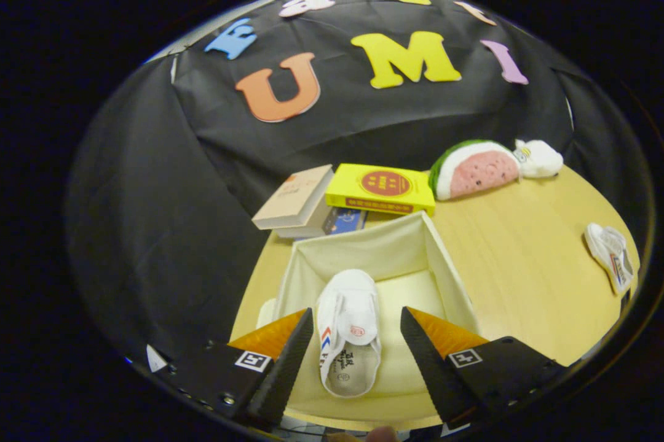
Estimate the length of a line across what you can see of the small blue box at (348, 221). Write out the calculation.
True size ≈ 9.4 cm
Endpoints: (326, 221), (365, 221)
Size in the image = 365 - 326 = 39 px
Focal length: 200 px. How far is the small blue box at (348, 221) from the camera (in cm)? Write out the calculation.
Depth = focal length · true size / size in the image = 200 · 9.4 / 39 = 48.2 cm
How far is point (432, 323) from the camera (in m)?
0.111
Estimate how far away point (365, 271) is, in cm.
33.2
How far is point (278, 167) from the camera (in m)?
0.691
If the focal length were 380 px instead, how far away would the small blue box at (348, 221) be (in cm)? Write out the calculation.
Depth = focal length · true size / size in the image = 380 · 9.4 / 39 = 91.6 cm
